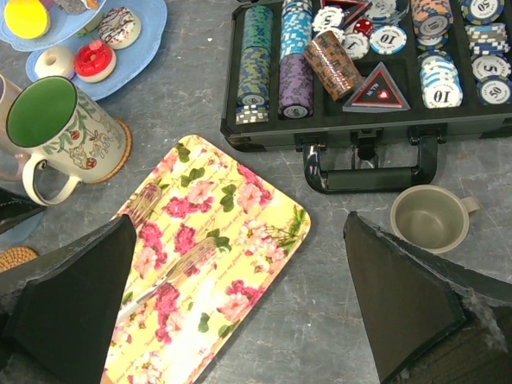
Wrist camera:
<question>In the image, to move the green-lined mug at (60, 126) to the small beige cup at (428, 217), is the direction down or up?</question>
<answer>down</answer>
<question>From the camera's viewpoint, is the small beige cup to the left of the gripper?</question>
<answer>no</answer>
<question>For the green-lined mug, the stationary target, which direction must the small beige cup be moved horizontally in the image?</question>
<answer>left</answer>
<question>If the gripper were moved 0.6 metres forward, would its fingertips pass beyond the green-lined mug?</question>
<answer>yes</answer>
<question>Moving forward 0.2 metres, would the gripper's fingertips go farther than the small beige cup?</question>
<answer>yes</answer>
